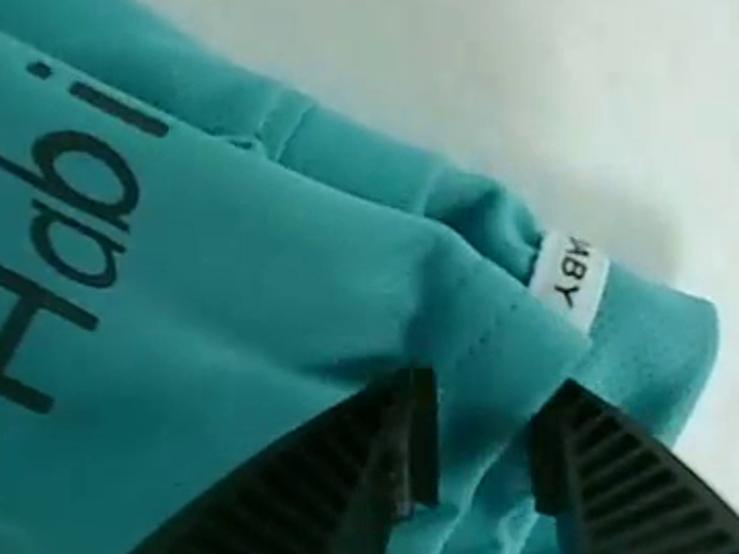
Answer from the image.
The camera is separated from the teal shirt at <116, 293> by 13.2 cm.
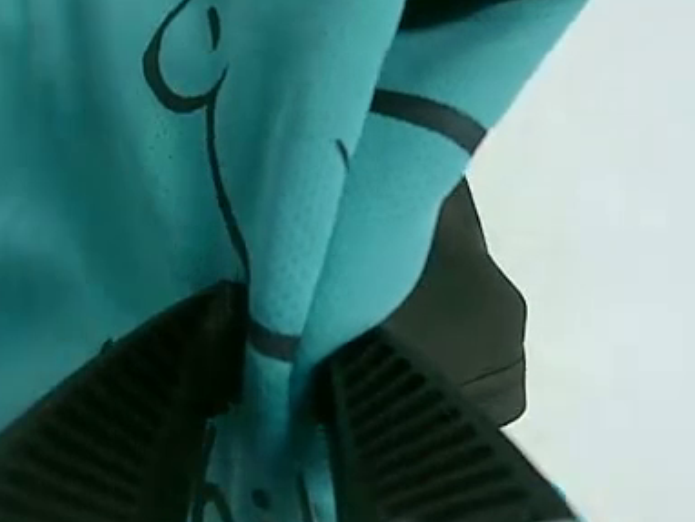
The camera is separated from the point at <495, 493> by 9.1 cm.
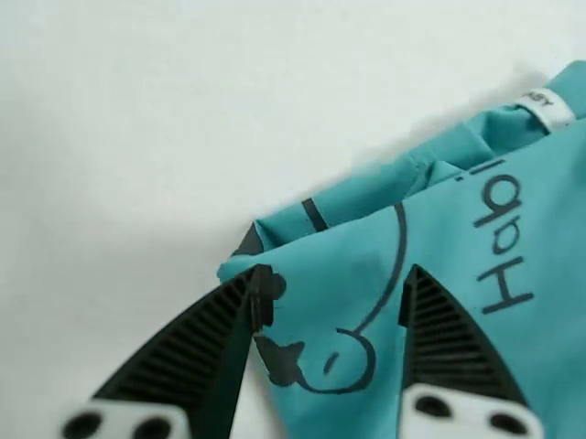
The camera is separated from the point at <539, 201> by 15.4 cm.
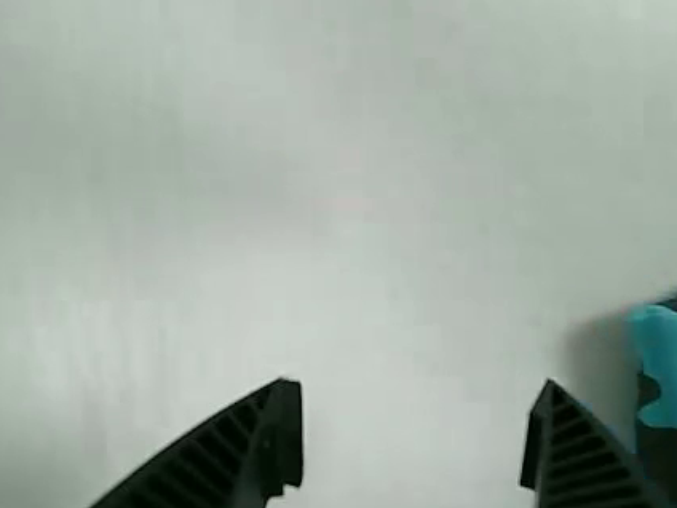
The camera is separated from the point at <344, 486> by 19.5 cm.
